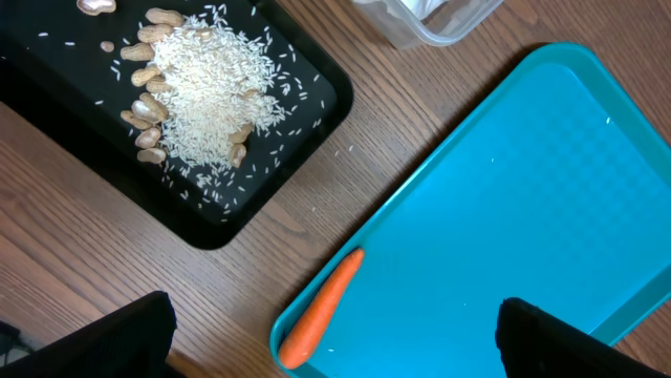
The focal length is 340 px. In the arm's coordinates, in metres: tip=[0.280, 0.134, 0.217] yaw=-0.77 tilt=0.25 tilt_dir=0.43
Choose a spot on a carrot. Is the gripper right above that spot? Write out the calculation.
Carrot: at (301, 341)
Going straight down, the gripper lands at: (312, 173)
Error right in the image: about -0.012 m
Error up in the image: about -0.157 m
Image right, in the arm's axes = (cos(yaw), sin(yaw)) = (cos(-0.77), sin(-0.77)) = (0.718, -0.696)
Image up, in the arm's axes = (-sin(yaw), cos(yaw)) = (0.696, 0.718)
Move = error right * image right + error up * image up = -0.012 * (0.718, -0.696) + (-0.157) * (0.696, 0.718) = (-0.118, -0.104) m
New position = tip + move = (0.280, 0.134) + (-0.118, -0.104) = (0.162, 0.030) m
Length of the move = sqrt((-0.118)^2 + (-0.104)^2) = 0.157 m
Lined up (within 0.02 m)? 0.157 >= 0.02, so no
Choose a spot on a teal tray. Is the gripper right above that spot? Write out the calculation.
Teal tray: at (527, 215)
Going straight down, the gripper lands at: (312, 173)
Error right in the image: about 0.216 m
Error up in the image: about -0.043 m
Image right, in the arm's axes = (cos(yaw), sin(yaw)) = (cos(-0.77), sin(-0.77)) = (0.718, -0.696)
Image up, in the arm's axes = (-sin(yaw), cos(yaw)) = (0.696, 0.718)
Move = error right * image right + error up * image up = 0.216 * (0.718, -0.696) + (-0.043) * (0.696, 0.718) = (0.125, -0.181) m
New position = tip + move = (0.280, 0.134) + (0.125, -0.181) = (0.405, -0.047) m
Length of the move = sqrt(0.125^2 + (-0.181)^2) = 0.220 m
Lined up (within 0.02 m)? 0.220 >= 0.02, so no
